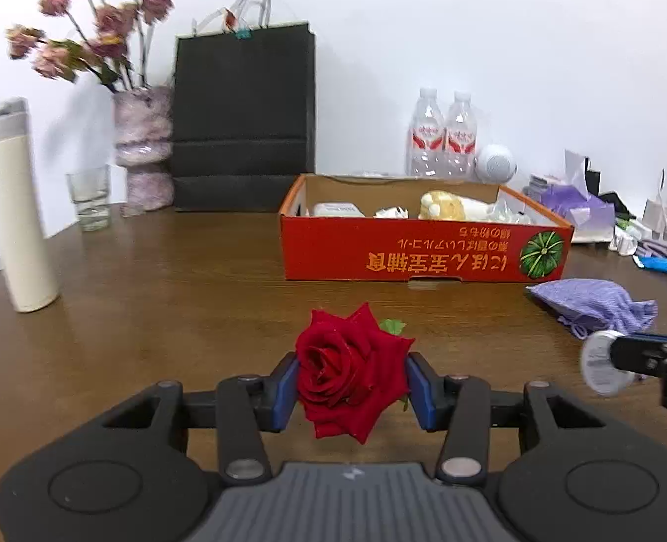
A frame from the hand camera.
<question>From the camera's point of view, which is nearer: the black paper bag located at (x=243, y=117) or the red cardboard box located at (x=426, y=255)?</question>
<answer>red cardboard box</answer>
<question>From the camera's point of view, which is nearer: pixel (x=457, y=9) or pixel (x=493, y=235)?</question>
<answer>pixel (x=493, y=235)</answer>
<question>From the camera's point of view, which is nearer: pixel (x=176, y=336) or pixel (x=295, y=256)?</question>
<answer>pixel (x=176, y=336)</answer>
<question>From the camera's point of view, which is nearer: pixel (x=79, y=385) or pixel (x=183, y=65)?</question>
<answer>pixel (x=79, y=385)</answer>
<question>From where this photo was taken, how far away is pixel (x=452, y=110), in cm?</question>
<answer>61.8</answer>
<question>The red cardboard box located at (x=426, y=255) is how far from the black paper bag located at (x=243, y=117), in cm?</question>
<answer>40.0</answer>
<question>Straight-line distance, pixel (x=295, y=256) to pixel (x=79, y=385), in cm?</question>
<answer>24.0</answer>
